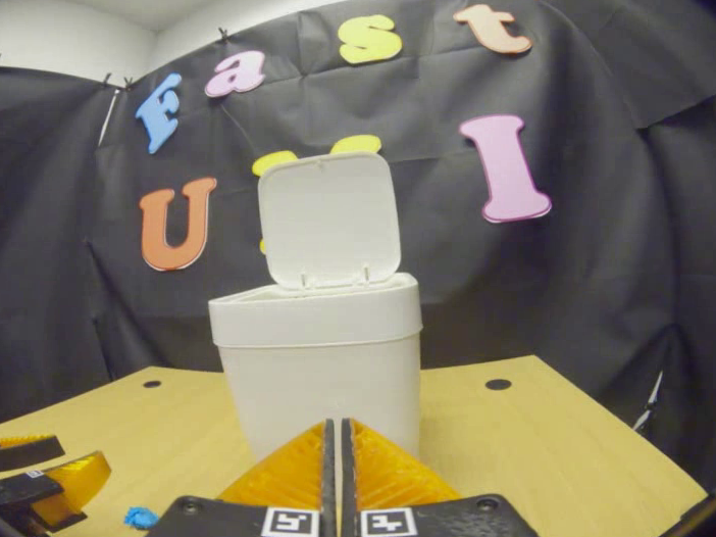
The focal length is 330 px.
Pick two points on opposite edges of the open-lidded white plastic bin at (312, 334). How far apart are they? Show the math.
True size ≈ 18.3 cm
Edges: (209, 308), (418, 302)
Size in the image = √((418 − 209)² + (308 − 302)²) = 209 px
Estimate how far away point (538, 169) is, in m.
0.64
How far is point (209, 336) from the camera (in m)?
0.90
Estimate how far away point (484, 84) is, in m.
0.67
